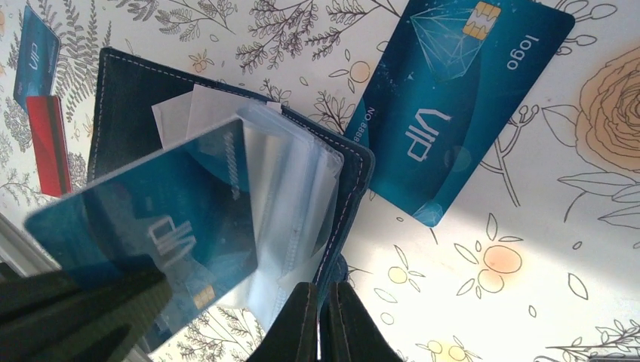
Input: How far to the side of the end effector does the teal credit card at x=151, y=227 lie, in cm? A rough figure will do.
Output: 5 centimeters to the left.
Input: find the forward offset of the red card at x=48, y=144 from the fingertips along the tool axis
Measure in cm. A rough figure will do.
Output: About 18 centimeters.
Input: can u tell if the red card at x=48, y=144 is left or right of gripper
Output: Left.
